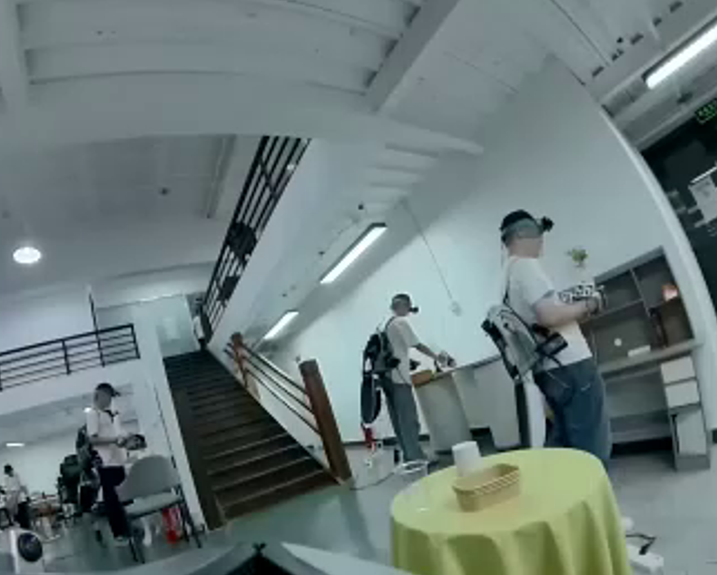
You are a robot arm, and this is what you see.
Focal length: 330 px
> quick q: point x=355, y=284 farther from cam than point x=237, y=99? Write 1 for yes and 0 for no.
1
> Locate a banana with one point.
I can't find the banana in this picture.
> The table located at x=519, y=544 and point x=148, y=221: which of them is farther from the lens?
Point x=148, y=221
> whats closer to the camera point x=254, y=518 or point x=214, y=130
Point x=214, y=130
